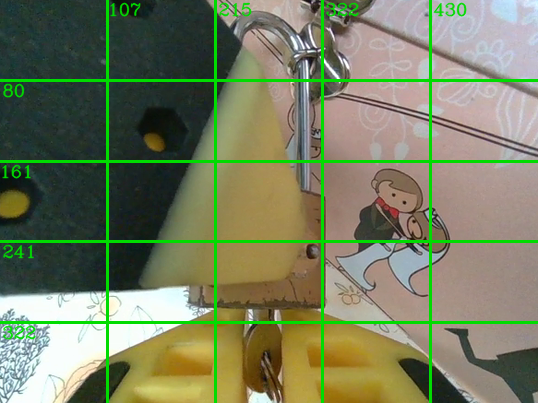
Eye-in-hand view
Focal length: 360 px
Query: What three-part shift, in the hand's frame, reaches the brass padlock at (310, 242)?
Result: Estimate: 10 mm right, 27 mm up and 4 mm back.
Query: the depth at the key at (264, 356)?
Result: I'd say 77 mm.
